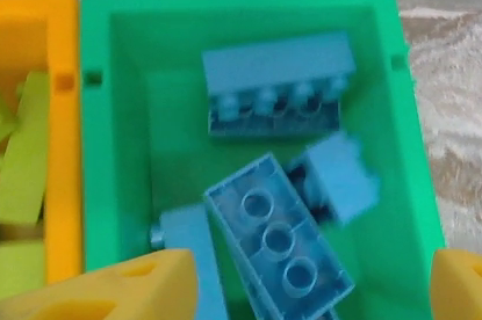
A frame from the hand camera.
Query: Suppose the lime green plastic brick at <15, 198> was accidentally set down in the small blue brick at <330, 177>'s spot. To return it, should it go right or left in this view?
Result: left
Query: Which side of the small blue brick at <330, 177>, left or right from the camera's view, can a gripper come in from sideways with no risk of bumping the lime green plastic brick at <15, 198>?
Result: right
